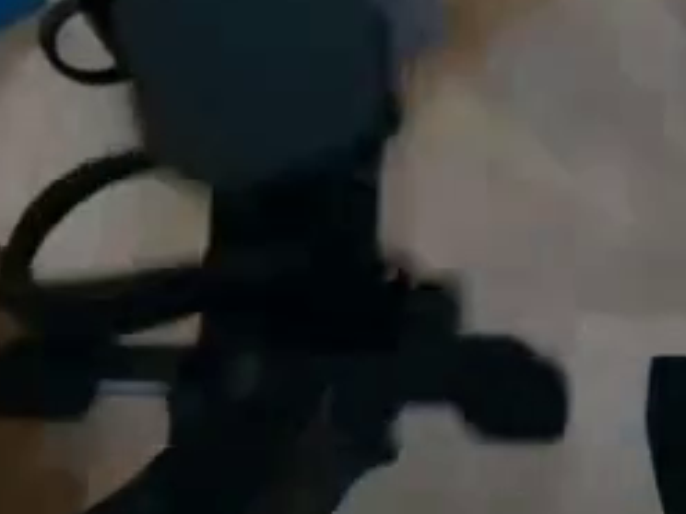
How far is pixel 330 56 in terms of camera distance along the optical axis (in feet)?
0.721

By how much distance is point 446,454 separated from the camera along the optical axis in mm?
443

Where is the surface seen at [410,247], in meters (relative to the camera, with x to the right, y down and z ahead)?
(0.040, -0.006, 0.514)

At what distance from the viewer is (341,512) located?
1.450ft

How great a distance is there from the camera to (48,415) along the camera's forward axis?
11.37 inches

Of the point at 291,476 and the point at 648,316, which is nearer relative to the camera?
the point at 291,476

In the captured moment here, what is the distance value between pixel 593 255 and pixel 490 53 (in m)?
0.170

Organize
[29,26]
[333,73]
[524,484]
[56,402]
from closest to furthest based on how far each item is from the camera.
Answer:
[333,73] < [56,402] < [524,484] < [29,26]

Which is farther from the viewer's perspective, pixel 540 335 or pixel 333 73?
pixel 540 335

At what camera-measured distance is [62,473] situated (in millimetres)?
487

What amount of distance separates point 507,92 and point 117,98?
0.281m

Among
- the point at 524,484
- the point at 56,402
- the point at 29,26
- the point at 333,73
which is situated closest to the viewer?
the point at 333,73

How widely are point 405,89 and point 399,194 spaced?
0.083 metres

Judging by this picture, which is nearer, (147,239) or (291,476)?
(291,476)

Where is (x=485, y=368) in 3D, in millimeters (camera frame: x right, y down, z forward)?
(48, 37, 298)

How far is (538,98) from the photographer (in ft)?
1.801

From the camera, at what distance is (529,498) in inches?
16.52

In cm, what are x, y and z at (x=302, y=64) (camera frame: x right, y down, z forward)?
(-0.9, -4.7, 22.1)

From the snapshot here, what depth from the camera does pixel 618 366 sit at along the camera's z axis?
17.38 inches

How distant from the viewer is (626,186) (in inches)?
19.56

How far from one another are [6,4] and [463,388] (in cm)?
57.8

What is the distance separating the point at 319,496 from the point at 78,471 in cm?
42.8

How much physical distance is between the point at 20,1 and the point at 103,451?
40.4 centimetres
